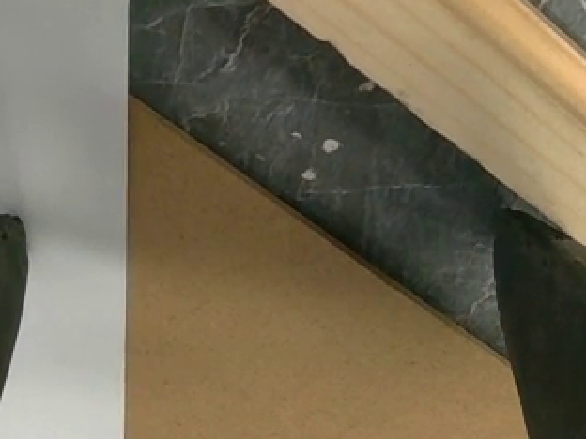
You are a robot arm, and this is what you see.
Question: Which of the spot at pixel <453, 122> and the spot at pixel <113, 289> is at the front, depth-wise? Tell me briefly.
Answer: That would be the spot at pixel <453, 122>.

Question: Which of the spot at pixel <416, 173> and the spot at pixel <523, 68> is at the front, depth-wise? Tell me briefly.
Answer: That would be the spot at pixel <523, 68>.

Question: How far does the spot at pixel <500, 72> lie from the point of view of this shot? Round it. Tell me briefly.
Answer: The depth is 12 cm.

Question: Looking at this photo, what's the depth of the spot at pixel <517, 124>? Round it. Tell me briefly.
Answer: It's about 12 cm away.

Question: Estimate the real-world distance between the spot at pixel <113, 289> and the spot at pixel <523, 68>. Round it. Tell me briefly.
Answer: It's about 9 cm.

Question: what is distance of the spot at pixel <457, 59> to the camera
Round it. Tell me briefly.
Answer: Around 12 cm.

